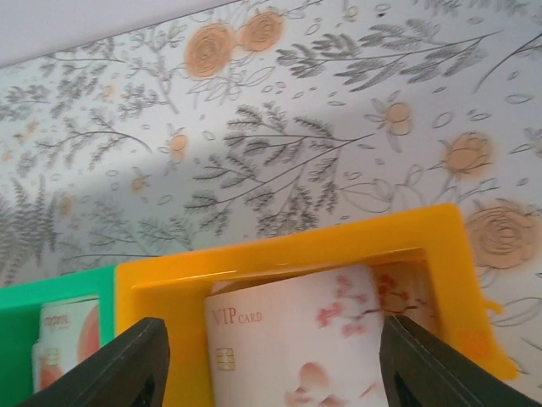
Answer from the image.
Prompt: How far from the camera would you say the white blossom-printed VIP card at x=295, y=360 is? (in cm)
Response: 12.0 cm

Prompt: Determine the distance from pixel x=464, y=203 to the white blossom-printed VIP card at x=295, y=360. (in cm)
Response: 10.2 cm

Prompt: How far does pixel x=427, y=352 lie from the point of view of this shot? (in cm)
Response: 7.2 cm

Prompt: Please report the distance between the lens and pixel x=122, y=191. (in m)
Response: 0.258 m

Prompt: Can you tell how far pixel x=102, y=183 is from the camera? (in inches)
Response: 10.5 in

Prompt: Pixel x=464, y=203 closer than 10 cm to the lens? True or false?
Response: false

